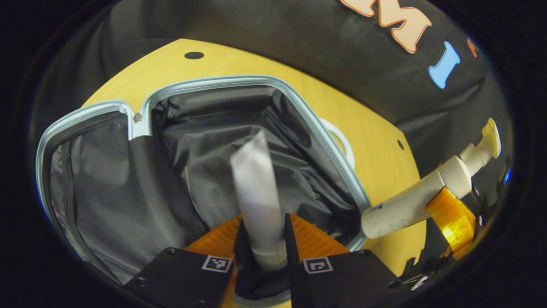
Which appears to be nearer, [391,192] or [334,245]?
[334,245]

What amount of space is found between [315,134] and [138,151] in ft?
0.756

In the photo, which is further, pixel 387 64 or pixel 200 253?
pixel 387 64

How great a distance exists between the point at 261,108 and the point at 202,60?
25.8 centimetres

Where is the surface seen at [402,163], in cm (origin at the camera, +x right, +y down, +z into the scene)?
(50.5, 4.4, 48.6)

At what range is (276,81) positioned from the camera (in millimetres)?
257

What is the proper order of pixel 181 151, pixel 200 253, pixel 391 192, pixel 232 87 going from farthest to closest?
1. pixel 391 192
2. pixel 232 87
3. pixel 181 151
4. pixel 200 253

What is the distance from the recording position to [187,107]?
18.9cm

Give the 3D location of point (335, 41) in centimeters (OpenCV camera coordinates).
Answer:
(18.0, -36.2, 33.4)

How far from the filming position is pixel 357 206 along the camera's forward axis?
19.5 centimetres

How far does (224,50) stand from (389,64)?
0.538 meters

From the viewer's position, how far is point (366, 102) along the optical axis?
0.528 meters

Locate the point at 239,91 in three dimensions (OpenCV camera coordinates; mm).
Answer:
(-52, -109, 230)

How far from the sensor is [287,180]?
23.1 centimetres

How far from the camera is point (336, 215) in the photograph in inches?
8.43

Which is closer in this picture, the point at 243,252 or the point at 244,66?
the point at 243,252

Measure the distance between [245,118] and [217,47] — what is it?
0.364m

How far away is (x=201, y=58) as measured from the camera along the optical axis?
0.334 meters

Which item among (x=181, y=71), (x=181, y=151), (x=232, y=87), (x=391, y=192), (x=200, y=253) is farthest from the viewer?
(x=391, y=192)

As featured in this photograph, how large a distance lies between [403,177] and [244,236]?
0.601 m

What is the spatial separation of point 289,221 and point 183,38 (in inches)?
25.35

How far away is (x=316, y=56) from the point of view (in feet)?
1.298

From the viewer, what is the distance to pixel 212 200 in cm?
16.5
